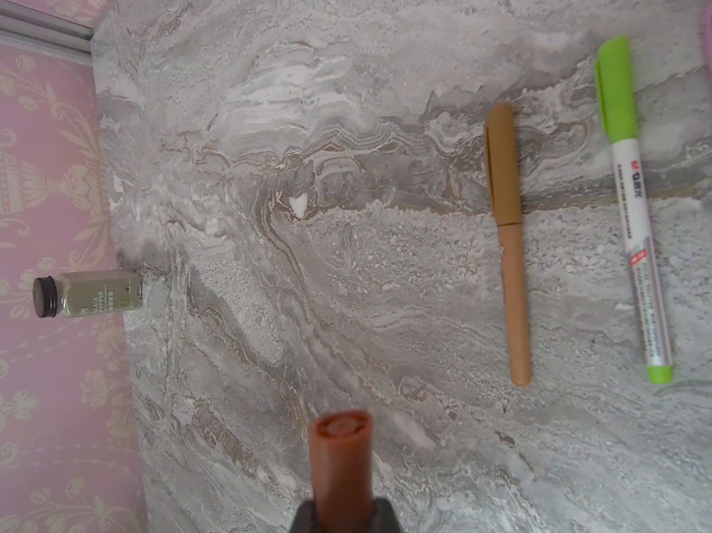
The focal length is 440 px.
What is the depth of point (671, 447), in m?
0.193
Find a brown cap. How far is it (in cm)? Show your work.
Position in the image: (338, 436)
Opposite edges: (316, 511), (373, 511)
Size in the image = 373 - 316 = 57 px
Actual size ≈ 1.1 cm
Distance from the camera = focal length · actual size / size in the image = 440 · 1.1 / 57 = 8.5 cm
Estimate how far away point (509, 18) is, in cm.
22.8
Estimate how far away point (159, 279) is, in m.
0.517
